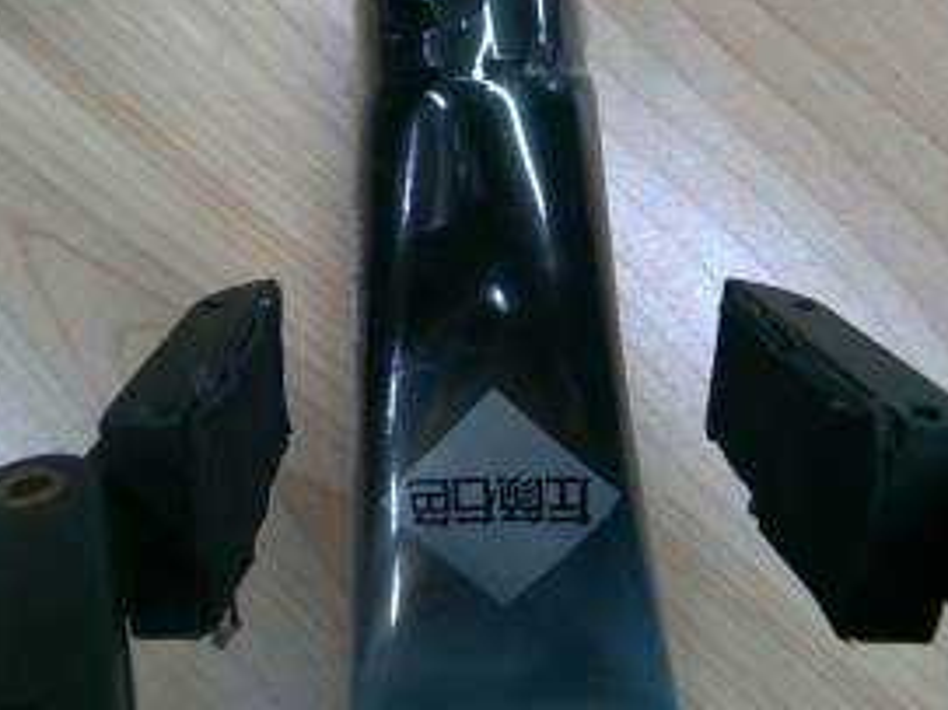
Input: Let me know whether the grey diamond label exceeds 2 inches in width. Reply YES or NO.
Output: NO
